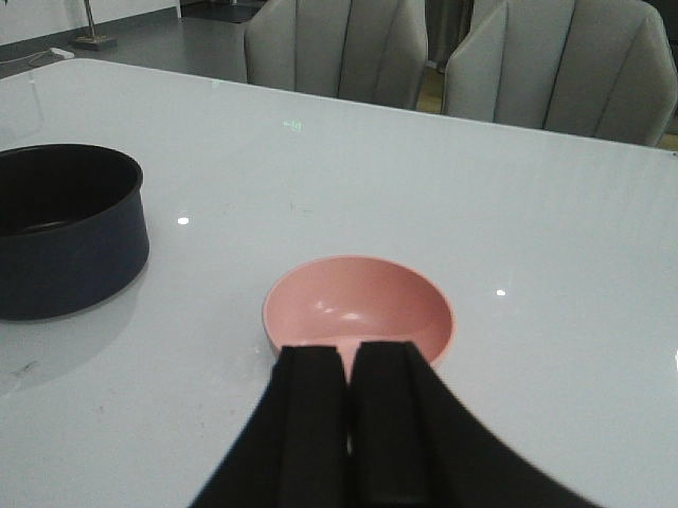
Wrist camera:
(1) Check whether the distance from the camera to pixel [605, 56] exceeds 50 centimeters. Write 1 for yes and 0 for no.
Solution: 1
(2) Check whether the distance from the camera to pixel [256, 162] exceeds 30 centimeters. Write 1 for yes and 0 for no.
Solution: 1
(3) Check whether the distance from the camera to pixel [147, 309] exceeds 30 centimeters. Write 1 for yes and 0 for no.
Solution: 1
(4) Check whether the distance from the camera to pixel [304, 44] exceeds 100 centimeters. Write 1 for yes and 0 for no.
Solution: 1
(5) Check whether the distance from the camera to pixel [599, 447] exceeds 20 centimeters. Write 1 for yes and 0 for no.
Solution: 1
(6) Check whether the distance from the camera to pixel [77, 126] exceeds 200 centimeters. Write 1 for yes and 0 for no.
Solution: 0
